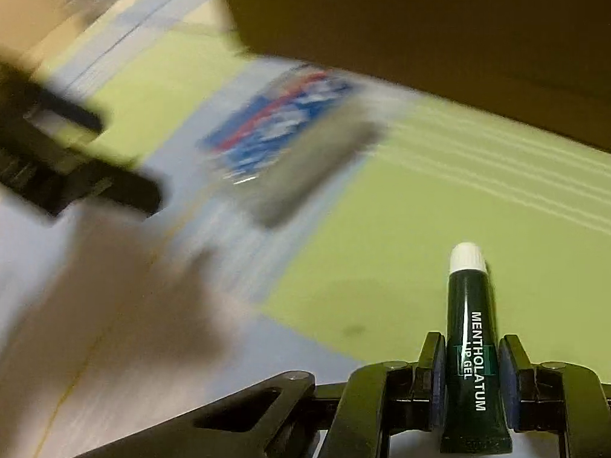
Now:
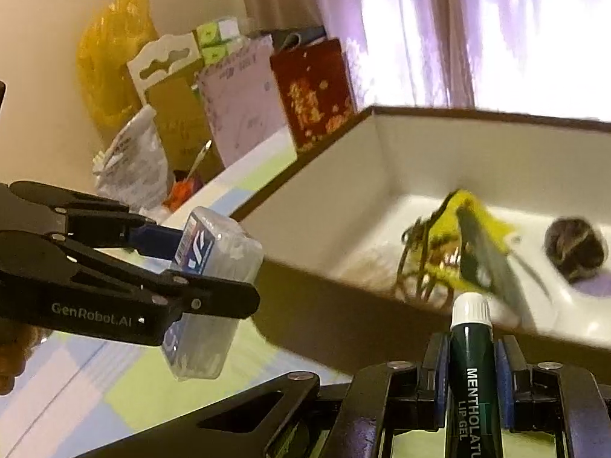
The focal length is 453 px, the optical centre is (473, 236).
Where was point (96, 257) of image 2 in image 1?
moved
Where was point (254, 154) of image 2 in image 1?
out of view
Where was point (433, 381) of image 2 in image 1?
on the gripper
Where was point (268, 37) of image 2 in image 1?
out of view
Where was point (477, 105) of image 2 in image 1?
out of view
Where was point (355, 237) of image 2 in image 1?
out of view
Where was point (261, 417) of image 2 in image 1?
on the gripper
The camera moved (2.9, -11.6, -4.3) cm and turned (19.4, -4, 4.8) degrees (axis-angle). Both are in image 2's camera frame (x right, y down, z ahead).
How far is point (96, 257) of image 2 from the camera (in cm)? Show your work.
In image 1: it moved, so can't triangulate
Depth by eye ≈ 13.7 cm
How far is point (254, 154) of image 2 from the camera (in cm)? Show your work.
In image 1: out of view, so can't triangulate
Depth by eye ≈ 67.8 cm
